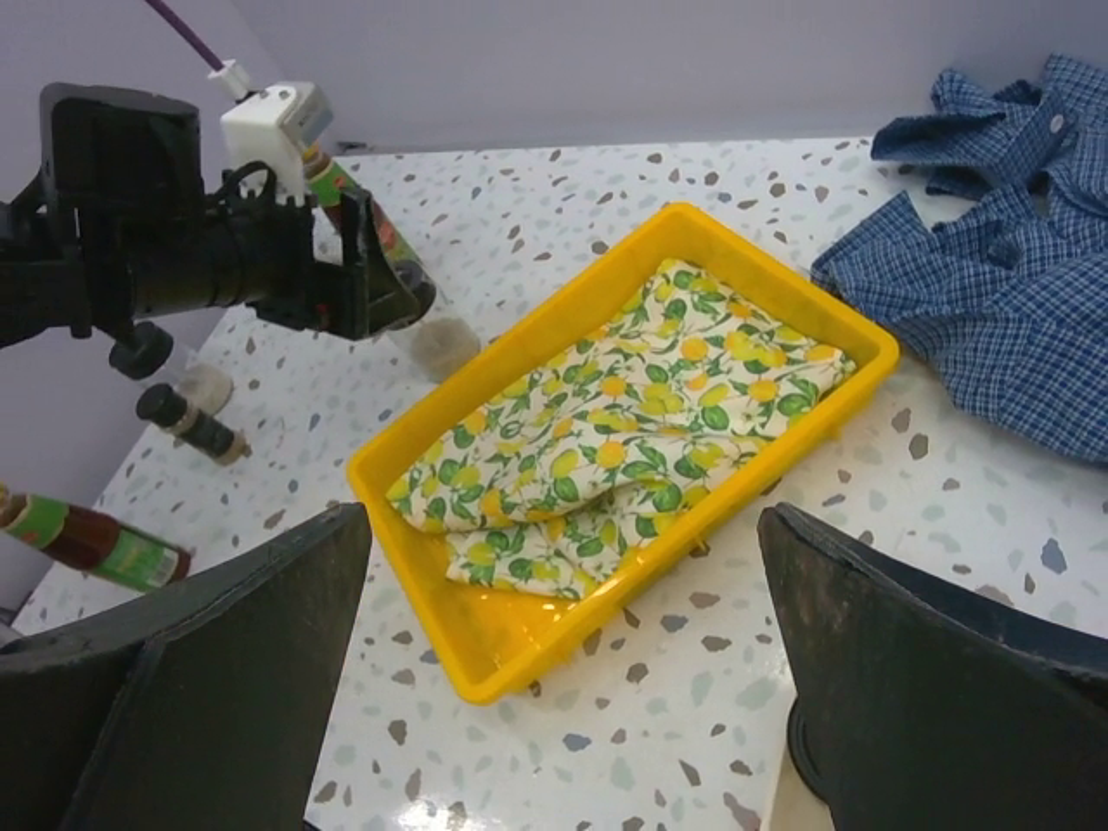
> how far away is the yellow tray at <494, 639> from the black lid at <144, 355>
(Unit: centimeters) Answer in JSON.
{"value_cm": 48.6}
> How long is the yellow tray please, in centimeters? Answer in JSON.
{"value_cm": 36.9}
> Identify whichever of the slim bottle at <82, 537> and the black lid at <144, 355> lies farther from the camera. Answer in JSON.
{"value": "black lid"}
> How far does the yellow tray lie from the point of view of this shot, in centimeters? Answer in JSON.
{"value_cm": 50.9}
